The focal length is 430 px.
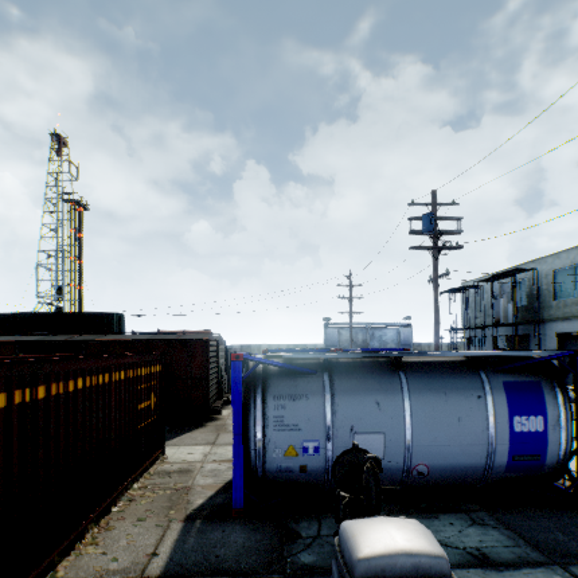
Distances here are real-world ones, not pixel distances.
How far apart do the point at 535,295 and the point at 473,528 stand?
33.5 m

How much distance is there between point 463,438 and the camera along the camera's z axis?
8.01 m

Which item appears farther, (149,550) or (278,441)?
(278,441)

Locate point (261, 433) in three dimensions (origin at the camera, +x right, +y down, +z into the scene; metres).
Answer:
(-0.52, 2.77, 7.83)

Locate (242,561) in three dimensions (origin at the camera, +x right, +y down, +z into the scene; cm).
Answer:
(-68, 402, 588)

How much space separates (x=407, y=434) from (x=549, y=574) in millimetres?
2991

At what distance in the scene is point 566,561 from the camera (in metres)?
5.84

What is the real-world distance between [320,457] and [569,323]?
31064 mm

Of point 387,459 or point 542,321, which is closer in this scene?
point 387,459

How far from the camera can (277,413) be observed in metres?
7.92

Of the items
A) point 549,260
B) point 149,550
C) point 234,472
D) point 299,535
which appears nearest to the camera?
point 149,550

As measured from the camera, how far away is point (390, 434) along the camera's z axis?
313 inches

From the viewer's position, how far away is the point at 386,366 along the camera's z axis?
861 cm

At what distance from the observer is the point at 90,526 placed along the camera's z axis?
270 inches

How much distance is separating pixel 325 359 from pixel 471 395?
290 centimetres

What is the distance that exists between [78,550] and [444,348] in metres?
56.4

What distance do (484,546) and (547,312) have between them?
3257 centimetres

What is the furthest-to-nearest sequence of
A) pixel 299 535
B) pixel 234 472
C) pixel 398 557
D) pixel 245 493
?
1. pixel 245 493
2. pixel 234 472
3. pixel 299 535
4. pixel 398 557

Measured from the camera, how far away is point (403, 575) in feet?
11.2

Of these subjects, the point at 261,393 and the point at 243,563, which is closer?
the point at 243,563

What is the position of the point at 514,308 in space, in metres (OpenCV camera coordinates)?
(17.60, 1.80, 33.91)

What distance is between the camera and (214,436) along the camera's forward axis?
1468 centimetres

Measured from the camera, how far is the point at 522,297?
37.7 metres
